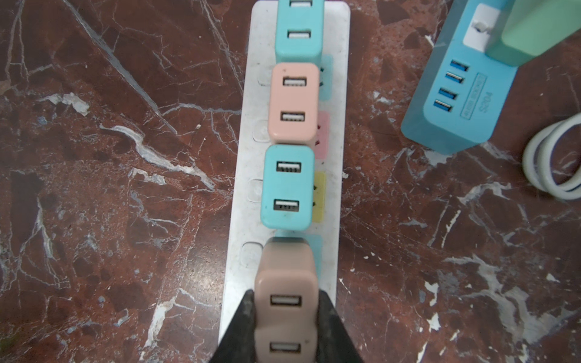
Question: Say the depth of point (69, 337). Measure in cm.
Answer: 17.8 centimeters

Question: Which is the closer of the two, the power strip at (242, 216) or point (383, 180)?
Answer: the power strip at (242, 216)

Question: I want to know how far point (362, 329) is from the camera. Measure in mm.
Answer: 163 millimeters

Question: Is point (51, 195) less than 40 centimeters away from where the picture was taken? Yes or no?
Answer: yes

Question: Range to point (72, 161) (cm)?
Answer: 19.5 centimeters

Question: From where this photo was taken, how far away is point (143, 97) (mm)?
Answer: 197 millimeters

